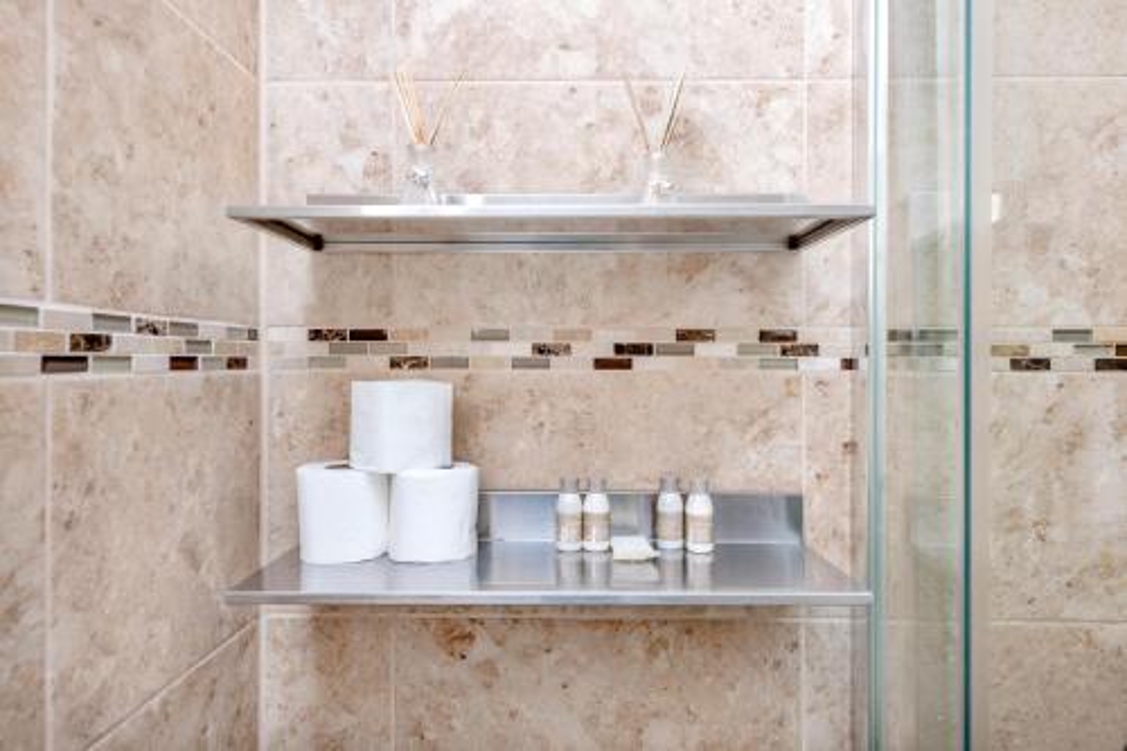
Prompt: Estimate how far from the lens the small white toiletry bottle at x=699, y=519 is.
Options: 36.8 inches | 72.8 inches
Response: 36.8 inches

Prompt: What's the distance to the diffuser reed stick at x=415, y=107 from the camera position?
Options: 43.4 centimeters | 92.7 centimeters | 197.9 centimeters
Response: 92.7 centimeters

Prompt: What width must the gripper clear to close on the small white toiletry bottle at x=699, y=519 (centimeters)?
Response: 2.8 centimeters

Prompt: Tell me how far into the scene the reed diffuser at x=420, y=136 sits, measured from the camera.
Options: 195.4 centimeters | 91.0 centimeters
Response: 91.0 centimeters

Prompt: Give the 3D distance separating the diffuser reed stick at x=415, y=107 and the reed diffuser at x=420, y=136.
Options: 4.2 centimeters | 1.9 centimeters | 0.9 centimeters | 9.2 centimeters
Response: 4.2 centimeters

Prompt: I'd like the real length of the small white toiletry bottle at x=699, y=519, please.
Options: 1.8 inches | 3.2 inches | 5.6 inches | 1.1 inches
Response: 3.2 inches

